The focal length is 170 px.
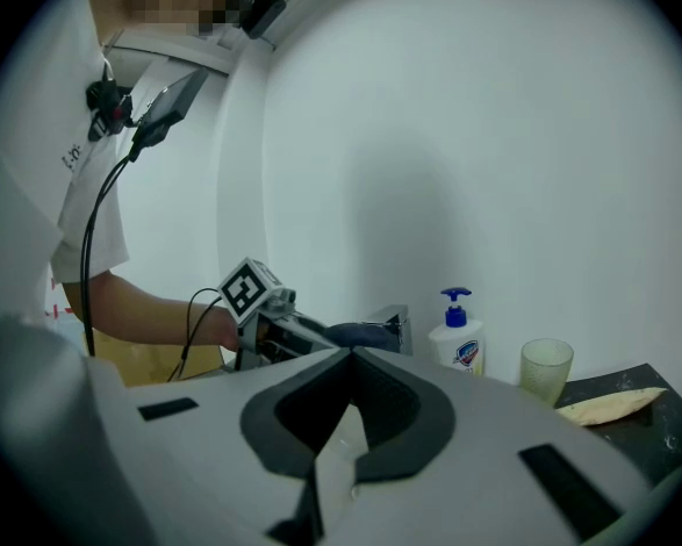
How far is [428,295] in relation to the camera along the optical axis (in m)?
0.331

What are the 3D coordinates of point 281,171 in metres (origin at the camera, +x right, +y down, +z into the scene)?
(-0.238, -0.397, 0.613)

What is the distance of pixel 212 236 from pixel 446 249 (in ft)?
2.601

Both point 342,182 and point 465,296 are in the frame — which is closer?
point 465,296

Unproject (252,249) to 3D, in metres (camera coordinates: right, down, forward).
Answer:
(-0.358, -0.094, 0.668)

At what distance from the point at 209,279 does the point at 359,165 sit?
74.3 centimetres

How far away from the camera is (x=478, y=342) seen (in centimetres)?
21.6

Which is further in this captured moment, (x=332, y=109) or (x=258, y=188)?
(x=258, y=188)

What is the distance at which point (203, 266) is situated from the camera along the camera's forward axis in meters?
0.731

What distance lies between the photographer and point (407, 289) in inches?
14.14

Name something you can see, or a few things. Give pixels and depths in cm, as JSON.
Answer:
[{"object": "faucet", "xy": [392, 323], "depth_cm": 27.4}]

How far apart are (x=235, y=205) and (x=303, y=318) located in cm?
62.3

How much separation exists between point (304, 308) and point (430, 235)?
44.0 cm

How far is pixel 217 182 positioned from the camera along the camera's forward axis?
579 millimetres

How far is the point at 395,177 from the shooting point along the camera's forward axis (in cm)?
34.3

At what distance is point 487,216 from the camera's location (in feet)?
0.794

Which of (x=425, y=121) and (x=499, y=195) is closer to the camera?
(x=499, y=195)

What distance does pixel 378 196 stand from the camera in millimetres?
376
